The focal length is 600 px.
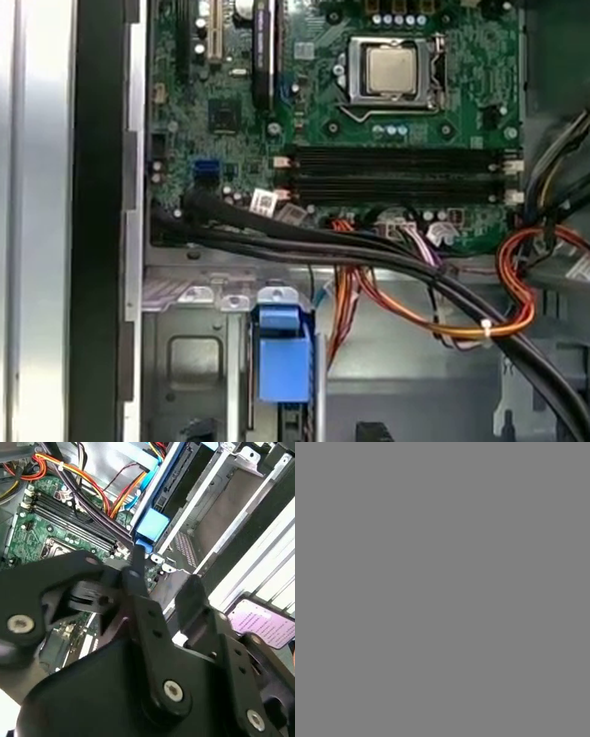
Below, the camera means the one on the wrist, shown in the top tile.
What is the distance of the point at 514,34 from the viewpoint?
1.335 feet

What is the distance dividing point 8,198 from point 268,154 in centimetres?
18.1

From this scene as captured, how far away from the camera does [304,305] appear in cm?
25.7

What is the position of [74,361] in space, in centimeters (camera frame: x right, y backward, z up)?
(-8.5, -22.7, -5.4)

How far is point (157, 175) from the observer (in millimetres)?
377

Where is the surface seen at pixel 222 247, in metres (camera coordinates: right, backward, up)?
(-0.040, -0.326, -0.015)

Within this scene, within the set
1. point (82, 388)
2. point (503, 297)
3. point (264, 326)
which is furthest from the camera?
point (503, 297)

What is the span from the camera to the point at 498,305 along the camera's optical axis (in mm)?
408

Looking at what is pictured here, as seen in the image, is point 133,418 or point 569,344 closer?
point 133,418

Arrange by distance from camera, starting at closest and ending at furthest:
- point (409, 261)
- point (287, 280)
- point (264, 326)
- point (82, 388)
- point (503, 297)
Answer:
point (82, 388) < point (264, 326) < point (409, 261) < point (287, 280) < point (503, 297)

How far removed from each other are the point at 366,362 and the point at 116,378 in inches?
8.58

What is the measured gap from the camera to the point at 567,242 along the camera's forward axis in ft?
1.195

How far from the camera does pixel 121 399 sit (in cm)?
23.3

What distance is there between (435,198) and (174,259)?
176 mm

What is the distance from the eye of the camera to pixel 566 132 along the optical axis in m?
0.397

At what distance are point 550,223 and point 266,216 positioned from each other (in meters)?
0.174

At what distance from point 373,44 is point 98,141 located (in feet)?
0.743

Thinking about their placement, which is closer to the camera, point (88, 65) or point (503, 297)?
point (88, 65)

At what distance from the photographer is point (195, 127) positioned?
0.388 meters

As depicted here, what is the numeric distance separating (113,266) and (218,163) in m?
0.166

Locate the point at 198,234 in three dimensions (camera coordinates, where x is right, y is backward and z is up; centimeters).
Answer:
(-5.5, -33.5, -0.8)

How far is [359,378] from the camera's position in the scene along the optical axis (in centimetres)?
41.0

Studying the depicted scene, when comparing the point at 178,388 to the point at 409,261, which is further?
the point at 178,388
